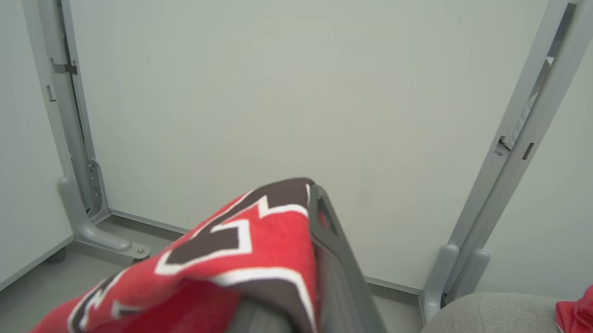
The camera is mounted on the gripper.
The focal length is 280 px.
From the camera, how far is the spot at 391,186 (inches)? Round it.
24 inches
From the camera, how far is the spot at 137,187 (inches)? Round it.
31 inches
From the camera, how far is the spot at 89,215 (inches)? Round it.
31 inches
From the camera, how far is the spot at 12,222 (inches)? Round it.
22 inches
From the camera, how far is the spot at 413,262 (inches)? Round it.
27 inches
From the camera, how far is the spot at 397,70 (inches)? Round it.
21 inches
